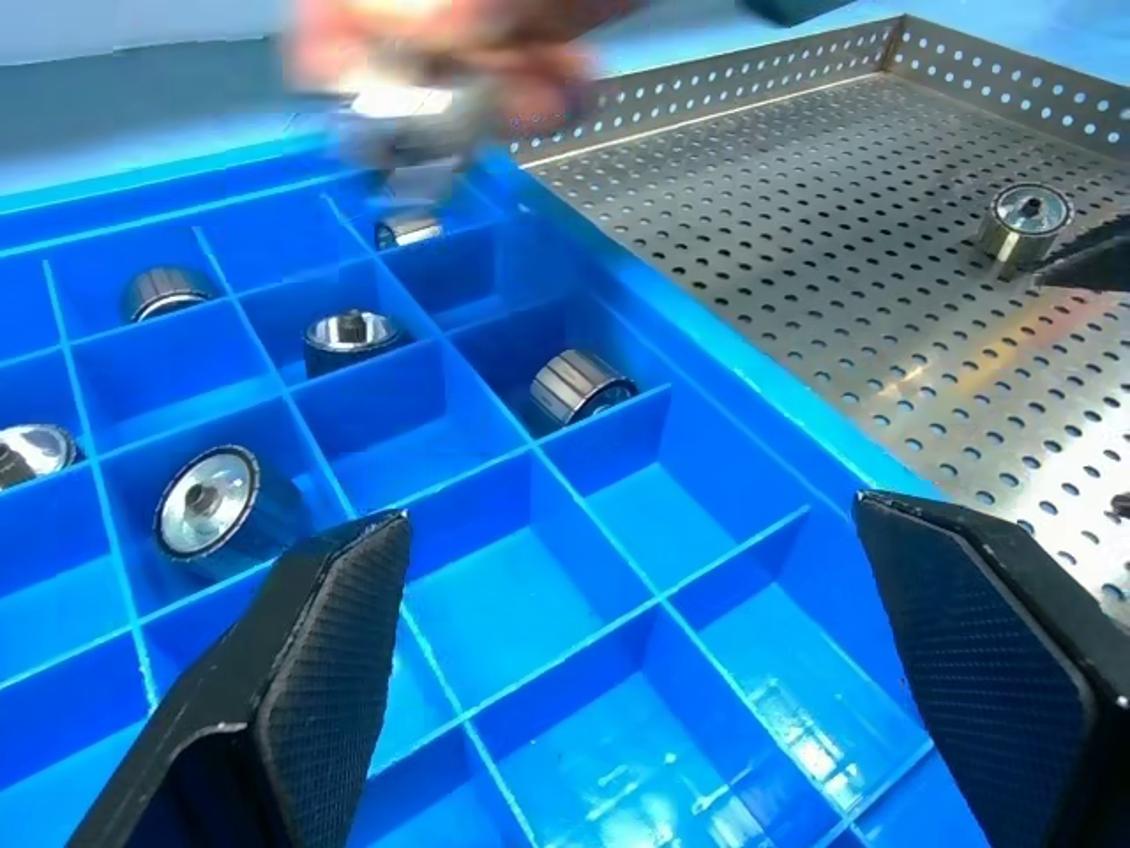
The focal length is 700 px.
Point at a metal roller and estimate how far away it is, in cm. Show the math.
Pixel: (578, 384)
Endpoints: (536, 405), (612, 367)
Span in pixels = sqrt((612 - 536)^2 + (405 - 367)^2) = 85 px
Physical span: about 2.7 cm
Depth = focal length * physical span / span in pixels = 700 * 2.7 / 85 = 22.2 cm
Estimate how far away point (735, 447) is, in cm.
19.9
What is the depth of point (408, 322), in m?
0.24
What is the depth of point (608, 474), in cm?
22.5
